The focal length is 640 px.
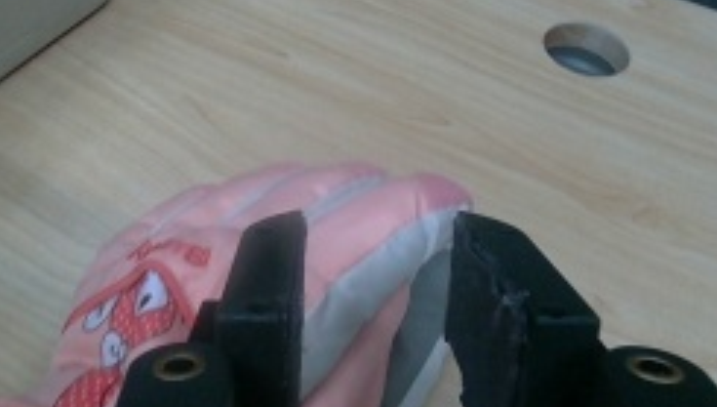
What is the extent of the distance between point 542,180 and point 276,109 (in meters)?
0.138

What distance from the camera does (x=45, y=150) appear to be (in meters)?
0.299

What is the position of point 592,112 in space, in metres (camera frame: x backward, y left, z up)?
(-0.351, -0.124, 0.048)

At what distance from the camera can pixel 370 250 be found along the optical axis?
17.1cm

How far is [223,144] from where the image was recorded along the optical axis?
12.30 inches

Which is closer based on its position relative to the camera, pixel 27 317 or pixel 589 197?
pixel 27 317

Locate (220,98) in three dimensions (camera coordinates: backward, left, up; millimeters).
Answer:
(-333, 72, 55)

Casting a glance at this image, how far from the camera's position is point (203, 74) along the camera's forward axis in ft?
1.123

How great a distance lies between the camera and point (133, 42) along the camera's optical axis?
354 mm

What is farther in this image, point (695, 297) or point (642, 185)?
point (642, 185)

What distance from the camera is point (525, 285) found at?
8.2cm

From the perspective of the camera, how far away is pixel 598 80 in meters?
0.367

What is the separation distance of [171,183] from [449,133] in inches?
5.55

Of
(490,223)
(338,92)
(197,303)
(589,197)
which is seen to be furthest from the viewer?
(338,92)

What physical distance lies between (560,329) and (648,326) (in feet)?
0.722

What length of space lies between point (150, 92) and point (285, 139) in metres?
0.078

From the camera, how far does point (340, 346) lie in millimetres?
162

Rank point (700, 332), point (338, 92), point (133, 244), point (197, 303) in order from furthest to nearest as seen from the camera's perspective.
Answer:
1. point (338, 92)
2. point (700, 332)
3. point (133, 244)
4. point (197, 303)

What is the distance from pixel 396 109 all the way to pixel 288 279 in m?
0.267

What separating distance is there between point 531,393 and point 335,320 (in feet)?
0.283

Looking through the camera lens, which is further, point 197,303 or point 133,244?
point 133,244

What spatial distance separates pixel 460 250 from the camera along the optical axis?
10.1 centimetres

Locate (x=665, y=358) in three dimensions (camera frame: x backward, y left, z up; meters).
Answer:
(-0.074, -0.035, -0.018)
